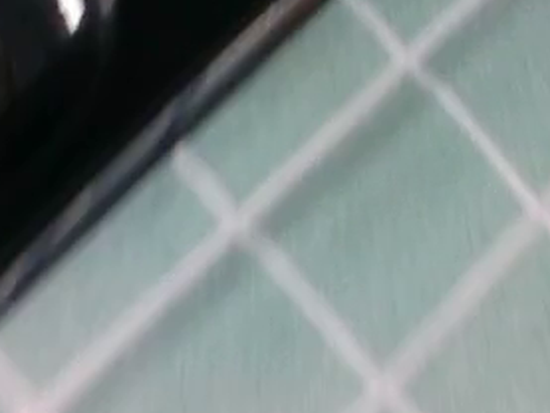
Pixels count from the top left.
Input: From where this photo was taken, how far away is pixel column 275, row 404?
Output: 22 cm
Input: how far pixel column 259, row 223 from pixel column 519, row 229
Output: 5 cm
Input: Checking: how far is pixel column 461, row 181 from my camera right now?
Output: 23 cm
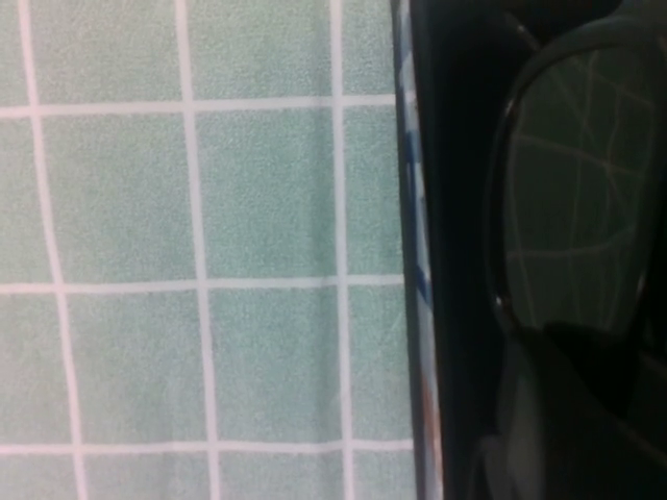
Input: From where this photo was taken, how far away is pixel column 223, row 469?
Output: 23 cm
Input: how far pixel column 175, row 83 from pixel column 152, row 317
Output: 8 cm
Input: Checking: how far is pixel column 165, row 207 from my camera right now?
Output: 21 cm
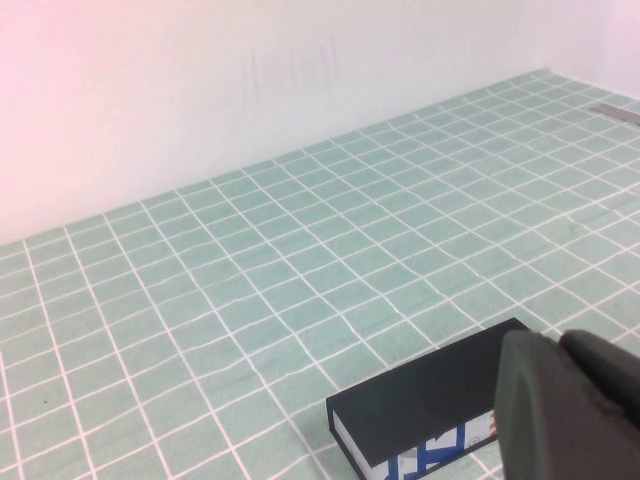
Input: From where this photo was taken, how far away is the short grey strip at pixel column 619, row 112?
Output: 79 cm
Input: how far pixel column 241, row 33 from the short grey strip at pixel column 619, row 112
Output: 49 cm
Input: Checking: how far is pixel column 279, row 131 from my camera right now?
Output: 79 cm
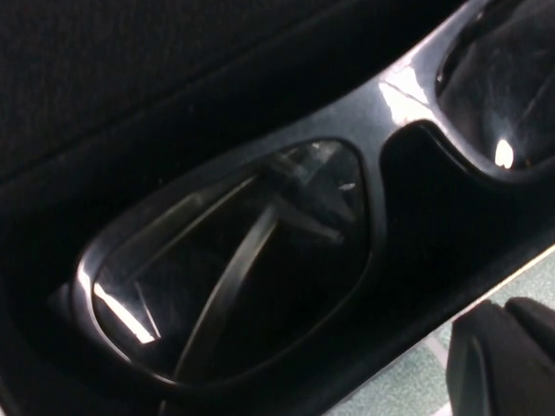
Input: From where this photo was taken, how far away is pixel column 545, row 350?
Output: 9 cm
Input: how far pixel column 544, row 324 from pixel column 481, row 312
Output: 1 cm
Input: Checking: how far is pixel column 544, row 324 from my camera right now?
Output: 10 cm
